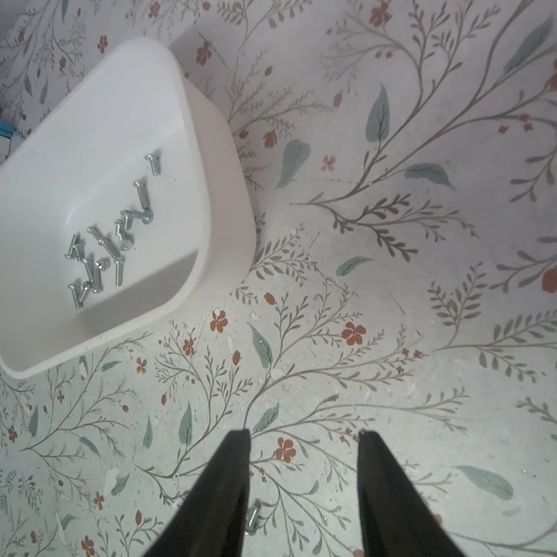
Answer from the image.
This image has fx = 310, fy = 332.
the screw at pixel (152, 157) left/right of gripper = Left.
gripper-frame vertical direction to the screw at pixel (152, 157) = Up.
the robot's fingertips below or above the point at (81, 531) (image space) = Above.
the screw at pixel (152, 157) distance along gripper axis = 8.4in.
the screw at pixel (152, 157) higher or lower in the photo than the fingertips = Higher.
